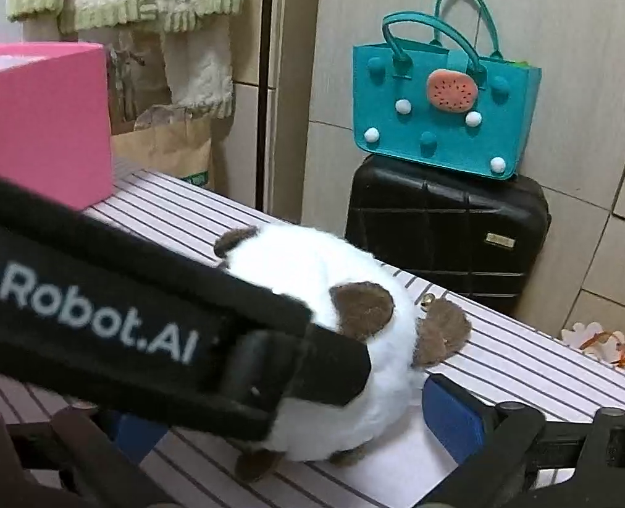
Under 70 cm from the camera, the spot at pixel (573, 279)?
no
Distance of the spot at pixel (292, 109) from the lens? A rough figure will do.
around 118 cm
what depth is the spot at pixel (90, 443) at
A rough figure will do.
around 7 cm
